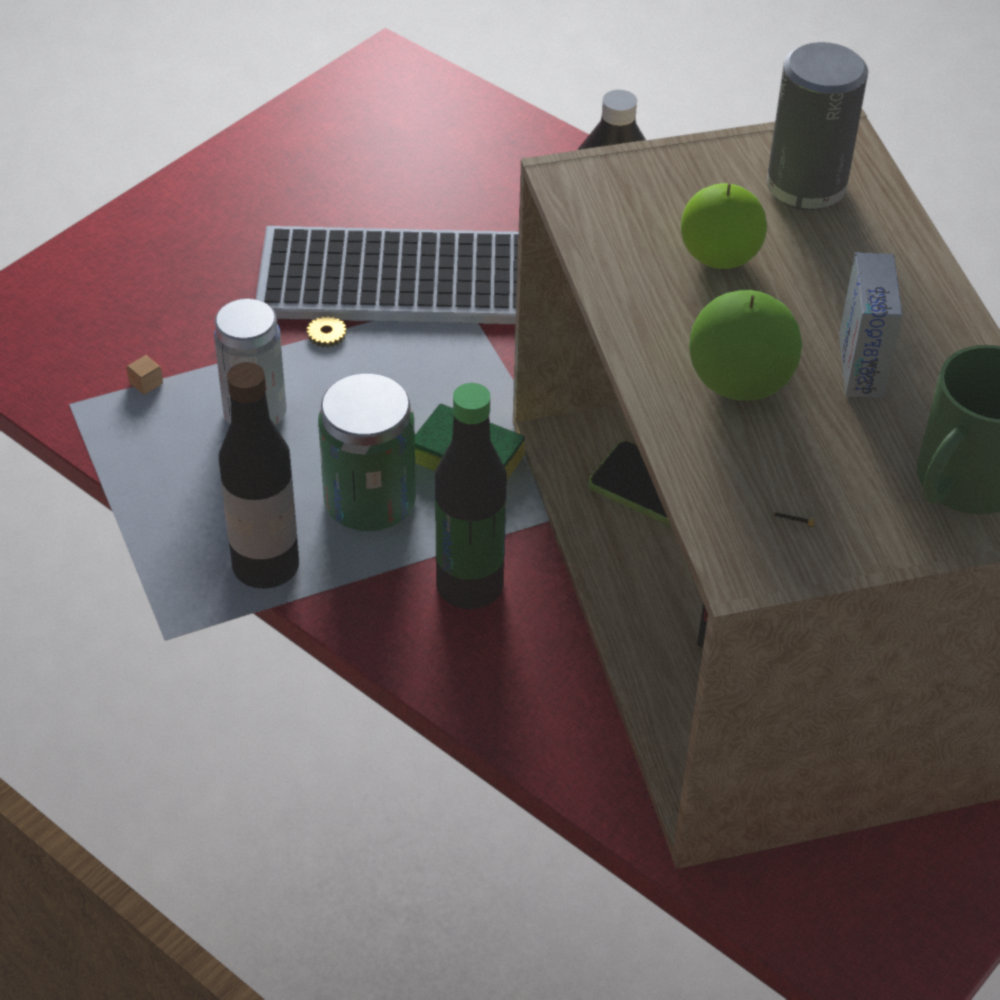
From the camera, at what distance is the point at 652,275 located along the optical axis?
61.33 inches

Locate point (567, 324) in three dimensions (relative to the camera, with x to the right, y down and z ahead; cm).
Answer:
(6.1, -15.9, 179.3)

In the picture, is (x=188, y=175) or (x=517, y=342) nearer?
(x=517, y=342)

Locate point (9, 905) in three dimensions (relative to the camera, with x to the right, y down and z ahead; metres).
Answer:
(-0.390, 0.322, 1.575)

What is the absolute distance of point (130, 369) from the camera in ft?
6.205

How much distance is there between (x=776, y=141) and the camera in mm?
1590

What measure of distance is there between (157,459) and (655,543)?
0.469 meters

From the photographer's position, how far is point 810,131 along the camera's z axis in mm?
1555

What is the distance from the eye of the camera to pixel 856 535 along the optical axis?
4.516 feet

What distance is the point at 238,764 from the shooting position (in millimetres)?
2573

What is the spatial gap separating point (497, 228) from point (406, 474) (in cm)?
42.5

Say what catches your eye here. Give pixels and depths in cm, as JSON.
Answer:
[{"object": "jar", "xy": [254, 343], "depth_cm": 178.4}, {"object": "block", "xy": [144, 374], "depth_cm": 188.6}]

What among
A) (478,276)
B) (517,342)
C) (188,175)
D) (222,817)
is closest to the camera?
(517,342)

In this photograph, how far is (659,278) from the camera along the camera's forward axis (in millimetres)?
1556

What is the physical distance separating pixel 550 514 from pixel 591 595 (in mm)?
101

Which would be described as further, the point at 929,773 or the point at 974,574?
the point at 929,773

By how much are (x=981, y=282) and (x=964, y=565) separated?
198.0cm

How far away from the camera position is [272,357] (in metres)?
1.807
